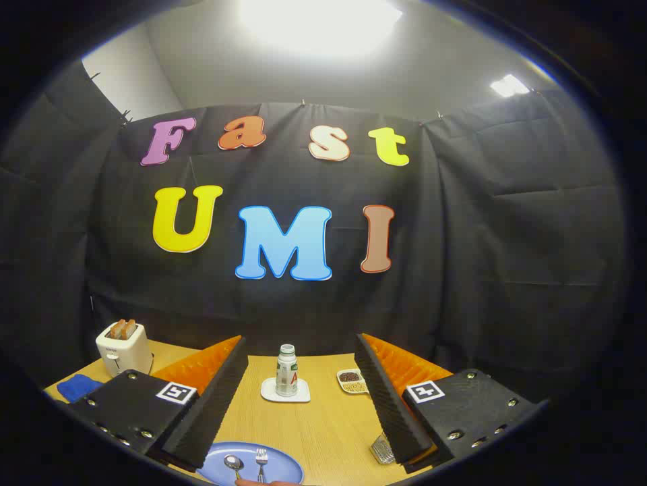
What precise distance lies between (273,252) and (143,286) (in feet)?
1.532

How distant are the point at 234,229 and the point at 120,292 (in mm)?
522

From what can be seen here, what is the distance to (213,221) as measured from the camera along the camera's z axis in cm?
58.7

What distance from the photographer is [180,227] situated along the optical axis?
1.865ft

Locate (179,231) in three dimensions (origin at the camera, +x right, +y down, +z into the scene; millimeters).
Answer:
(-433, -46, 568)

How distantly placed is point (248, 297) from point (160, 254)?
32.4cm

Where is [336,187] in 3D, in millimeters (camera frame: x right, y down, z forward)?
(42, -194, 652)

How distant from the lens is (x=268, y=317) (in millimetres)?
599

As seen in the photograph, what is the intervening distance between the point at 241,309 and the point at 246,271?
13.3 centimetres

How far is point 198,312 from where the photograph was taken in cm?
56.3

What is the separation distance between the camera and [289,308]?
61.1 centimetres

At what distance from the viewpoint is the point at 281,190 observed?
62.4 cm

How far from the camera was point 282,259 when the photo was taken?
0.614 metres

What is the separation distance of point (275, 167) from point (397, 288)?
576 mm

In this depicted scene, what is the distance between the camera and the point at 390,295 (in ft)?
2.192

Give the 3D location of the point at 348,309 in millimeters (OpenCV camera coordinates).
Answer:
(77, 230, 642)

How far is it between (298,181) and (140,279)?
2.087ft

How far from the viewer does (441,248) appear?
2.185ft
